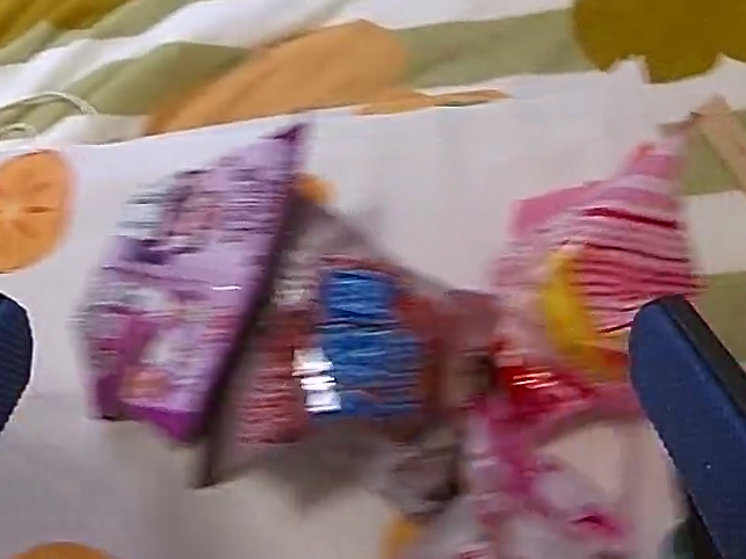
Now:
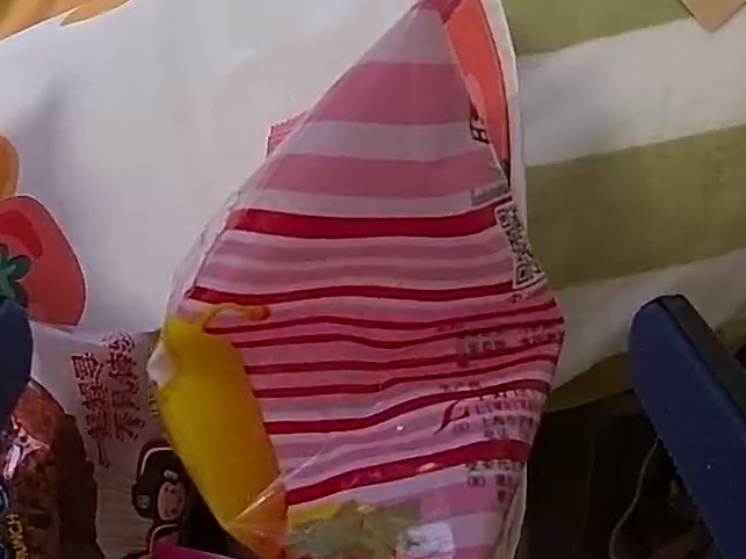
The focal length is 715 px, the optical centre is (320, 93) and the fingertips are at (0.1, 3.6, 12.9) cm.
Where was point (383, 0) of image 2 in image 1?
[596, 138]
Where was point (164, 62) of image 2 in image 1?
[450, 151]
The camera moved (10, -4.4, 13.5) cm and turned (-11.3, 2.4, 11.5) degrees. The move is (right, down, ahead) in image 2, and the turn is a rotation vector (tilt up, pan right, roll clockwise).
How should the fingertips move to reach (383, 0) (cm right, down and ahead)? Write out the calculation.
In image 1: (596, 138)
Lens distortion: too large to triangulate
Depth by eye ≈ 21.0 cm
Right of the camera = (x − centre x) × depth / focal length = (383 − 320) × 21.0 / 715 = 1.9 cm
Down from the camera = (y − centre y) × depth / focal length = (0 − 93) × 21.0 / 715 = -2.7 cm
Offset = (right, down, depth) − fingertips = (1.9, -2.7, 21.0) − (0.1, 3.6, 12.9) = (1.8, -6.3, 8.1) cm
If I closed now, would that point be between the fingertips? no
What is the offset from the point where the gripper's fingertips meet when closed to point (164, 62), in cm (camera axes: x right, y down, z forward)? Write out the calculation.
In image 1: (450, 151)
Lens distortion: small
Without the rotation = (450, 151) rotated by (11.3, -2.4, -11.5) degrees = (415, -14)
Parallax in x = 415 − 164 = 251 px
Pixels from centre = 415 − 320 = 95 px
Depth = (focal length × move right − pixels from centre × move ahead) / parallax = (715 × 10 − 95 × 13.5) / 251 = (7150 − 1282.5) / 251 = 5867.5 / 251 = 23.4 cm
Right of the camera = (x − centre x) × depth / focal length = (164 − 320) × 23.4 / 715 = -5.1 cm
Down from the camera = (y − centre y) × depth / focal length = (62 − 93) × 23.4 / 715 = -1.0 cm
Offset = (right, down, depth) − fingertips = (-5.1, -1.0, 23.4) − (0.1, 3.6, 12.9) = (-5.2, -4.6, 10.5) cm
If I closed now, would that point be between the fingertips? no
